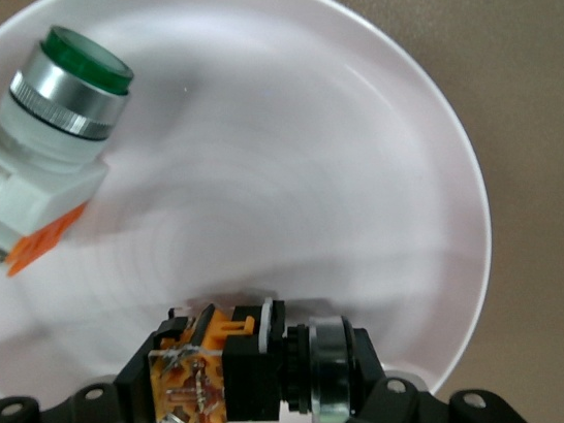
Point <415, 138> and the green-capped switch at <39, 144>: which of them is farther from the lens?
My answer is point <415, 138>.
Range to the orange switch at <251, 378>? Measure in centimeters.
Estimated at 12.4 centimeters.
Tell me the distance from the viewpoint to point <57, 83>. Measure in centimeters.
I'd say 10.0 centimeters.
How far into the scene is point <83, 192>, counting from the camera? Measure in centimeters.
I'd say 12.5 centimeters.
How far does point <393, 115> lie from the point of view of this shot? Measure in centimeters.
12.5 centimeters, roughly.
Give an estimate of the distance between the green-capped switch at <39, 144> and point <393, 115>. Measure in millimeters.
102 millimeters
